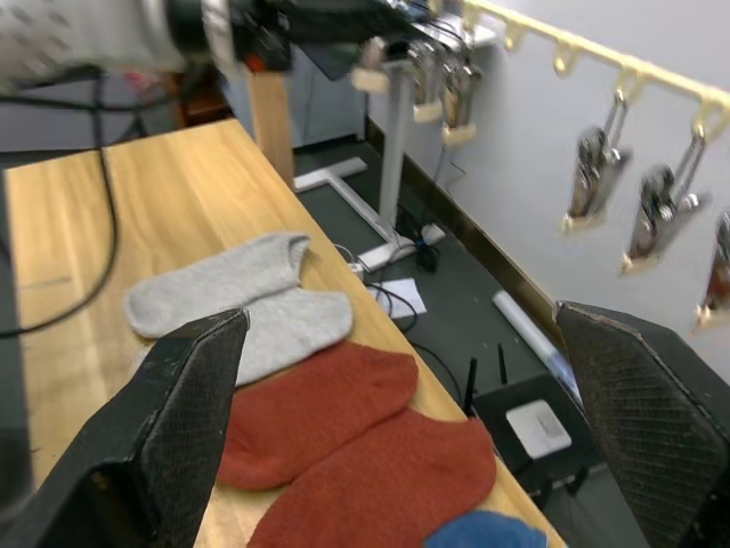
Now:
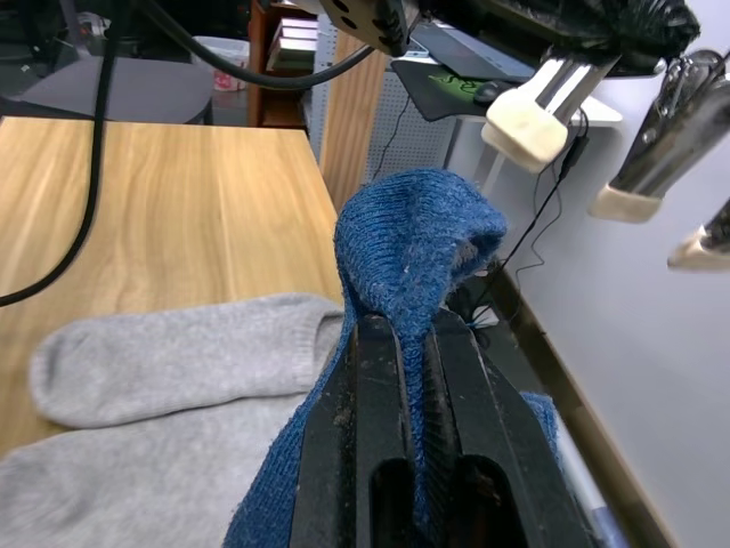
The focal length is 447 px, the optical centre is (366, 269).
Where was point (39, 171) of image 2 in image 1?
[54, 203]
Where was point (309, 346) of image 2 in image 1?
[287, 260]
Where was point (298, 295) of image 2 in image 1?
[269, 234]
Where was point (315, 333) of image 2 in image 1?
[288, 253]
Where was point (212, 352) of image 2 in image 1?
[227, 280]
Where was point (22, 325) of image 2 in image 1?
[102, 298]
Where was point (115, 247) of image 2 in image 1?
[135, 238]
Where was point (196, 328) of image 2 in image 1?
[212, 270]
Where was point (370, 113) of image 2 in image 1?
[282, 94]
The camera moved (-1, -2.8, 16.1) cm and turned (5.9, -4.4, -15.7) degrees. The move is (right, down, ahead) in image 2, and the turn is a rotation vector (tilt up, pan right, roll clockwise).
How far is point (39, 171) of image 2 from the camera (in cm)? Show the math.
Same point in image 1: (54, 203)
Lens distortion: small
With the camera's turn undone = (54, 203) rotated by (-5.9, 4.4, 15.7) degrees = (128, 179)
Shift in x = 128 - 39 = 89 px
Pixels from centre = 128 - 366 = -238 px
Depth = (focal length * move right - pixels from centre * move ahead) / shift = (447 * (-1) - (-238) * 16.1) / 89 = (-447 - (-3831.8)) / 89 = 3384.8 / 89 = 38.0 cm
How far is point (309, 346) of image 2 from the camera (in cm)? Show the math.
Same point in image 1: (287, 260)
Lens distortion: small
With the camera's turn undone = (287, 260) rotated by (-5.9, 4.4, 15.7) degrees = (321, 289)
Shift in y = 289 - 346 = -57 px
Pixels from centre = 289 - 269 = 20 px
Depth = (focal length * move down - pixels from centre * move ahead) / shift = (447 * (-2.8) - 20 * 16.1) / (-57) = (-1251.6 - 322) / (-57) = -1573.6 / (-57) = 27.6 cm
